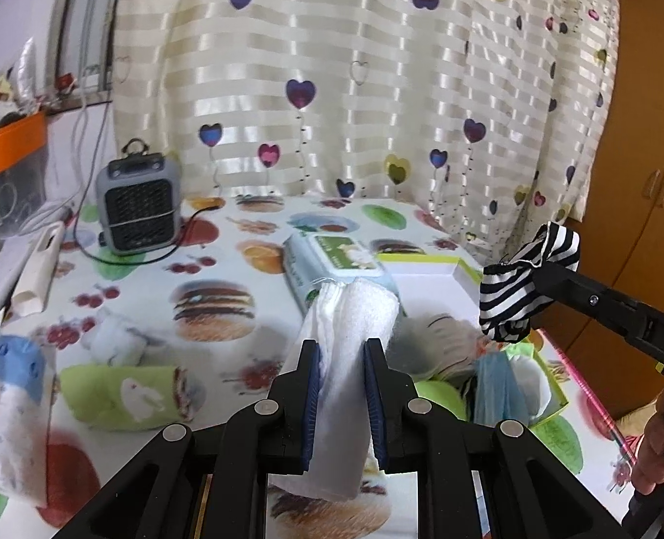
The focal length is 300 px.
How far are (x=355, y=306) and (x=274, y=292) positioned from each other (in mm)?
240

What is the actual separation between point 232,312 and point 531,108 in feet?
2.942

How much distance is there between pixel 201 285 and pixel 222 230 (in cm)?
13.8

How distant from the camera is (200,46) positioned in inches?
15.02

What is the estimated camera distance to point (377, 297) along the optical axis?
13.8 centimetres

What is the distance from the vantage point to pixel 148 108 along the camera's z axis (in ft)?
1.333

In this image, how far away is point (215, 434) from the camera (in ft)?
0.228

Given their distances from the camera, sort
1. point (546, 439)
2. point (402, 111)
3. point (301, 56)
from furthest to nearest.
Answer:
point (402, 111)
point (301, 56)
point (546, 439)

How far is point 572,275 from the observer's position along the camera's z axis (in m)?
0.117

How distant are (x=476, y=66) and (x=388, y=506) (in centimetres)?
83.8

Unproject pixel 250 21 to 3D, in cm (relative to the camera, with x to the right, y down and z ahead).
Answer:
(-14.9, -44.1, 38.9)

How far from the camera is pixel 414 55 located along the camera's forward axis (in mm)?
505

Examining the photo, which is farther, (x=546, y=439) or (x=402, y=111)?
(x=402, y=111)

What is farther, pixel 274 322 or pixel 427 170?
pixel 427 170

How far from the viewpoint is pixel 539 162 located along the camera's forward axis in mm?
762

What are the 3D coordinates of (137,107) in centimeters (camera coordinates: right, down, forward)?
(-34.4, -28.4, 39.4)

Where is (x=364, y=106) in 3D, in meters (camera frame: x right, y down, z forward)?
(0.065, -0.337, 0.556)

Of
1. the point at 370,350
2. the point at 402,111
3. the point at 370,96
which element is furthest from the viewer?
the point at 402,111

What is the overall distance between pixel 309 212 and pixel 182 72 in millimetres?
366

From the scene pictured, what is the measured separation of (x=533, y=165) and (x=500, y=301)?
884 millimetres

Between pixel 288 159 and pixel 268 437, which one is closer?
pixel 268 437

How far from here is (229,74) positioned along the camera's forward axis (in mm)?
442

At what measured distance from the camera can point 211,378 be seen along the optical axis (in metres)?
0.247
